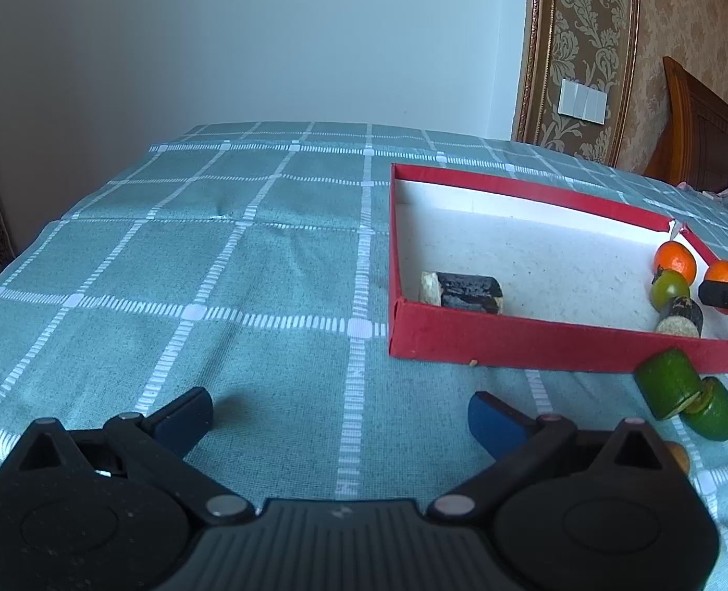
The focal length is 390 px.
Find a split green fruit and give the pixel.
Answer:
(687, 400)

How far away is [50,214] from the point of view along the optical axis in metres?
0.693

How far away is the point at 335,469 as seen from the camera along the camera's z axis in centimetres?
13.6

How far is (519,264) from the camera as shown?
0.259 meters

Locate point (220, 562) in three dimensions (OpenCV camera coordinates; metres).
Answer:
(-0.020, 0.039, 0.043)

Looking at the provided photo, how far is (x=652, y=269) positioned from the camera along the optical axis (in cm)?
28.4

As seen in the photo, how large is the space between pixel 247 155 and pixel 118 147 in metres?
0.487

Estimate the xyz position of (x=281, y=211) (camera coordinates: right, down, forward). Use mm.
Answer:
(-66, -68, 301)

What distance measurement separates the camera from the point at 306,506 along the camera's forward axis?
0.059 meters

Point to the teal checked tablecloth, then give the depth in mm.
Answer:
(195, 281), 220 mm

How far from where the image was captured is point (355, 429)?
15.2cm

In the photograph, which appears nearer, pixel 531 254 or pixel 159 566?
pixel 159 566

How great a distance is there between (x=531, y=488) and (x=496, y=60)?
95.6 cm

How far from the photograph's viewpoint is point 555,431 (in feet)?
0.285

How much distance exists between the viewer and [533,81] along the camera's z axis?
28.14 inches

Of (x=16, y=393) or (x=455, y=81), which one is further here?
(x=455, y=81)

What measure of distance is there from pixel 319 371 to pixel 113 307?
13.0cm

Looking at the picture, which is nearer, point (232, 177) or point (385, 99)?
point (232, 177)

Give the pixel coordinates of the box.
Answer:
[535,340]

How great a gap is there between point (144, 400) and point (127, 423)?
7.5 cm
